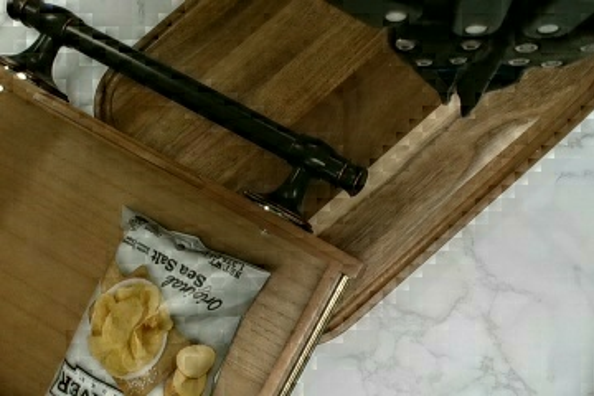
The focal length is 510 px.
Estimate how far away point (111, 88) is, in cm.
44.6
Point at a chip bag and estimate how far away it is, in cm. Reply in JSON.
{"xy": [175, 292], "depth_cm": 35.7}
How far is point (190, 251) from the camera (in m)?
0.370
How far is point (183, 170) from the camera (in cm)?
34.5
